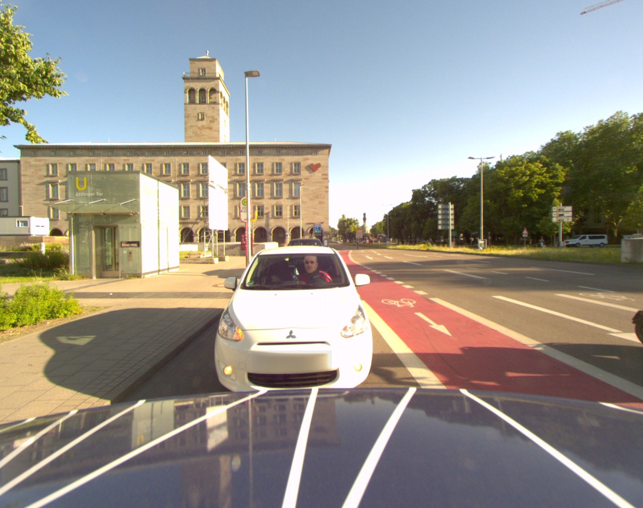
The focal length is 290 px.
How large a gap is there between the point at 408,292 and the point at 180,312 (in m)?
6.31

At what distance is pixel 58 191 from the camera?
176ft

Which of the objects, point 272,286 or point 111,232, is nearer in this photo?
point 272,286

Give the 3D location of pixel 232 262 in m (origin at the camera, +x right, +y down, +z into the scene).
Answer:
(-6.62, 0.57, 21.12)

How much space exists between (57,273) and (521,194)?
59957 millimetres

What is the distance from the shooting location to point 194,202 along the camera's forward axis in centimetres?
5475

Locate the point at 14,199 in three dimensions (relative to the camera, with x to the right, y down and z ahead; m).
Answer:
(-62.16, -11.02, 56.70)

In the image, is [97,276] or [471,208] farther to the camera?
[471,208]

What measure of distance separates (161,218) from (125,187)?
6.74ft

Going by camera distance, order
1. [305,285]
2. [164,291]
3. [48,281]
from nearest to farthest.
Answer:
[305,285], [164,291], [48,281]

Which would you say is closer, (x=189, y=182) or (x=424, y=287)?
(x=424, y=287)

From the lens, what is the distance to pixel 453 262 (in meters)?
17.9

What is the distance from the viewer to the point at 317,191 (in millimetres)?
55590

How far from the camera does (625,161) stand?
54.3m

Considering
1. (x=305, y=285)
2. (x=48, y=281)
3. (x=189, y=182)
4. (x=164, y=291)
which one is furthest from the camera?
(x=189, y=182)

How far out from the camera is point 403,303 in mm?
7497

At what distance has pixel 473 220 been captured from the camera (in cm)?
5447

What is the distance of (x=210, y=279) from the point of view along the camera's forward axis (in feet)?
40.4

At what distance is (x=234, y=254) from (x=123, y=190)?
17.0 metres

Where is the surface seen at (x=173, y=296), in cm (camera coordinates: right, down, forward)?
(-427, 122, 826)

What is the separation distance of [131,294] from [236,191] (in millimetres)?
49490

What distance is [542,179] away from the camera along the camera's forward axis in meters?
55.5

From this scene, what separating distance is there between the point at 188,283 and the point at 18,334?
613 cm
